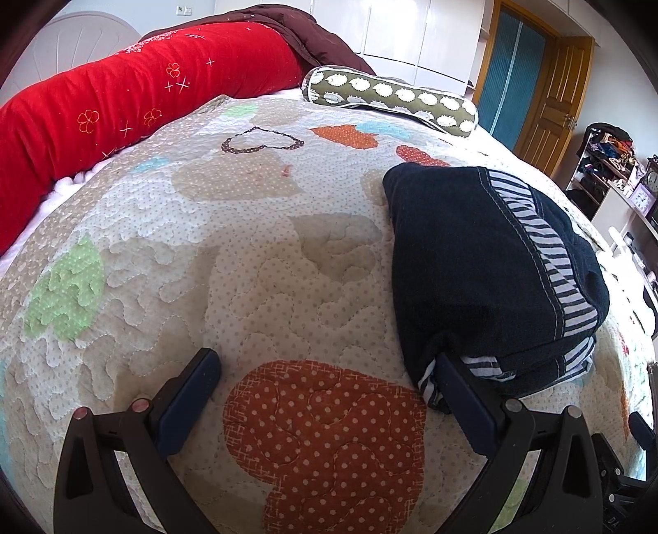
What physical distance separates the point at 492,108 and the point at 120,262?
3.324 m

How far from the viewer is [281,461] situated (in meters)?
0.073

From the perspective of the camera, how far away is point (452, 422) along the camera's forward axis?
0.088m

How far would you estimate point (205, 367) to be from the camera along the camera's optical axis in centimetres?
8.7

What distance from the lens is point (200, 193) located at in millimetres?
175

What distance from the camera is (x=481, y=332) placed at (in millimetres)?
87

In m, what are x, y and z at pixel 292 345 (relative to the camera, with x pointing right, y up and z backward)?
(-0.015, -0.030, -0.108)

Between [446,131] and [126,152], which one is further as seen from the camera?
[446,131]

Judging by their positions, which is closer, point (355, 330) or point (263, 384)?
point (263, 384)

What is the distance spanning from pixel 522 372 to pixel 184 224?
211mm

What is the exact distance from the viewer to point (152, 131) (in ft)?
1.001

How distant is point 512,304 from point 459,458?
7.0 cm

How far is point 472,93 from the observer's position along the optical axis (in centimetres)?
168.8

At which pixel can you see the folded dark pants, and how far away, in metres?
(473, 263), 0.100 metres

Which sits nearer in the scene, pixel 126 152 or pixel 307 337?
pixel 307 337

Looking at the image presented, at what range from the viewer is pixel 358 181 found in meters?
0.214

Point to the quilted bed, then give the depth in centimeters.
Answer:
(263, 288), 12.6 centimeters

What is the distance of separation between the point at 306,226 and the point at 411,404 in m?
0.120

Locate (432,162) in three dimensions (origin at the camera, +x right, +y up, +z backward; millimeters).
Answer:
(132, 144, -276)
